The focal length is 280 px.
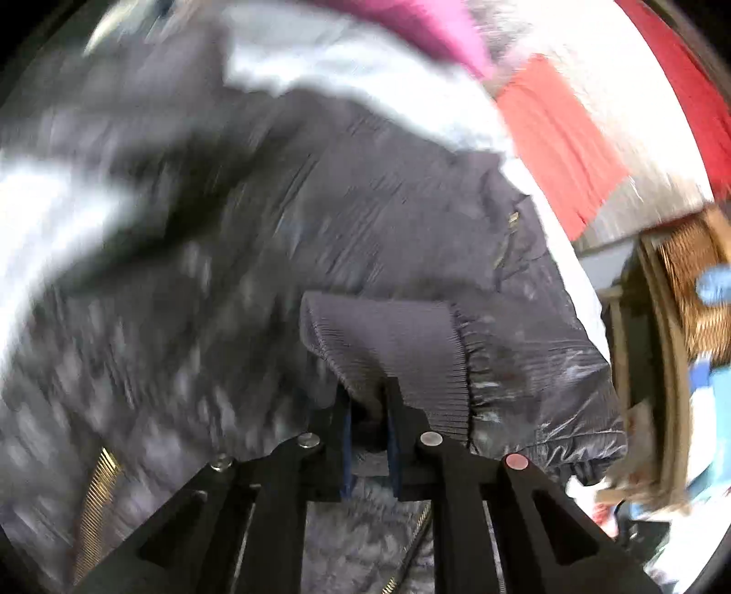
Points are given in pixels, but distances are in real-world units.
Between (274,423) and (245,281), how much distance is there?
66 millimetres

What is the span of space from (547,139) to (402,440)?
693mm

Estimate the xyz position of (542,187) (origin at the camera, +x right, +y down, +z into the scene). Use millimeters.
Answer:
(391, -275, 481)

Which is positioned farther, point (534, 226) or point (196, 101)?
point (534, 226)

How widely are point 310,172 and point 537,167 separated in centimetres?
56.3

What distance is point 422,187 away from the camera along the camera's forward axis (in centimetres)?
21.1

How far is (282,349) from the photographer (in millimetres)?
125

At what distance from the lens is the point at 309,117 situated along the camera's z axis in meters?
0.174

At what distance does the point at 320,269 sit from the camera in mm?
145

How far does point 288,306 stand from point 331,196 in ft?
0.243

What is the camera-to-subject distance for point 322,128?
17.3cm

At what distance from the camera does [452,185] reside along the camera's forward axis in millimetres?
235

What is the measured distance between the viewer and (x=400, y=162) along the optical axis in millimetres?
203

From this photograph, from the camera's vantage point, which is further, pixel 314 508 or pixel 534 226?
pixel 534 226

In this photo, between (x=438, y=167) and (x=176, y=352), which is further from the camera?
(x=438, y=167)

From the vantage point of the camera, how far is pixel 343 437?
0.080 m

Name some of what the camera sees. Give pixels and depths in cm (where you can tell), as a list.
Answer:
- dark quilted jacket (255, 237): 12.9 cm
- wicker basket (685, 265)

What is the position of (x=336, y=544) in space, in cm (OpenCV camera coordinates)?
(-1.5, 11.8, 10.7)
